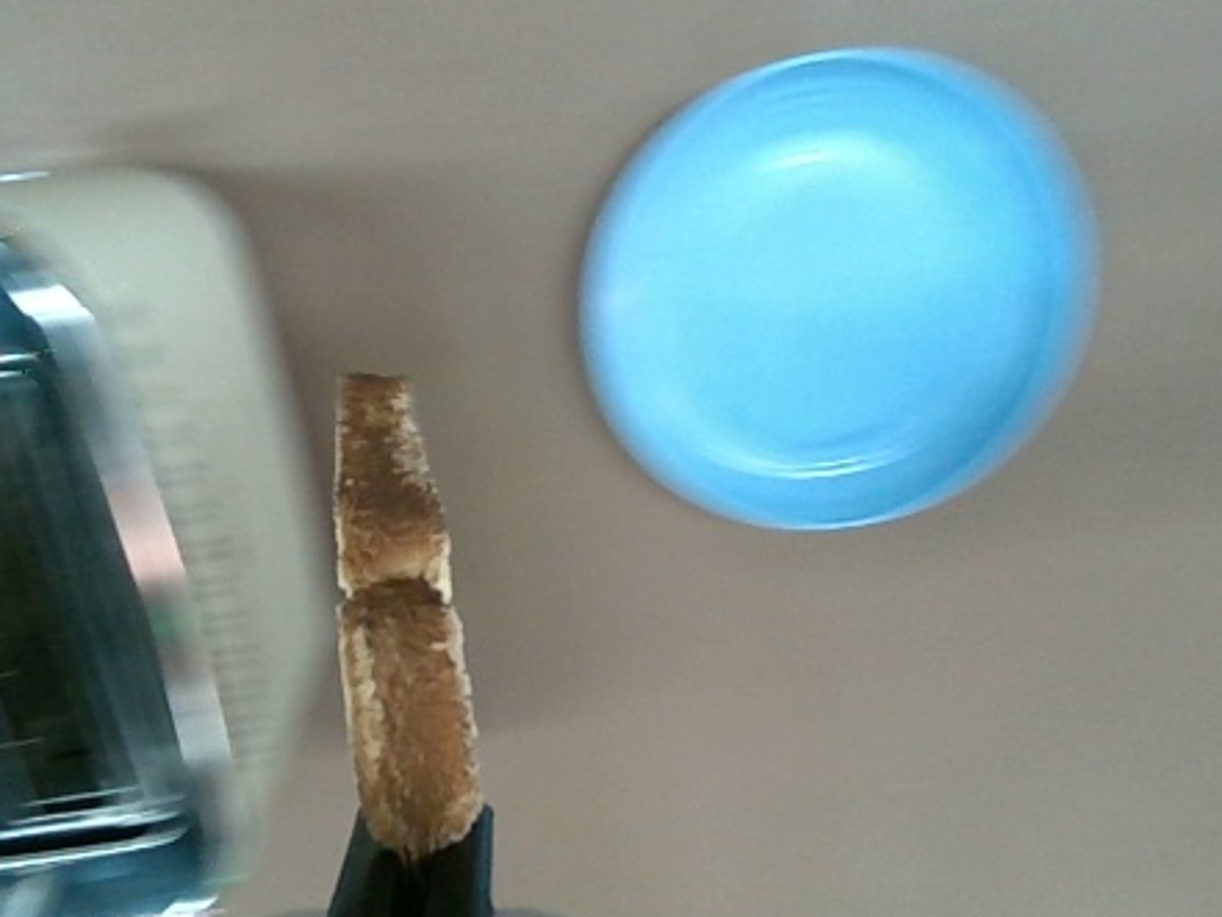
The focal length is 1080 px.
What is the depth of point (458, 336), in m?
0.475
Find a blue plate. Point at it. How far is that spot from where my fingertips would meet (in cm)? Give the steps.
Where the fingertips would meet: pixel (426, 866), depth ≈ 16.4 cm
Blue plate: pixel (838, 267), depth ≈ 45.3 cm
Ahead = object depth - fingertip depth = 45.3 - 16.4 = 28.9 cm
Right of the fingertips ≈ 15.6 cm
Down from the fingertips ≈ -14.4 cm
Straight-line distance = sqrt(ahead^2 + right^2 + down^2) = sqrt(28.9^2 + 15.6^2 + (-14.4)^2) = 35.9 cm
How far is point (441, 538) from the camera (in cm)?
16.6
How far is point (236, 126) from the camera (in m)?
0.449
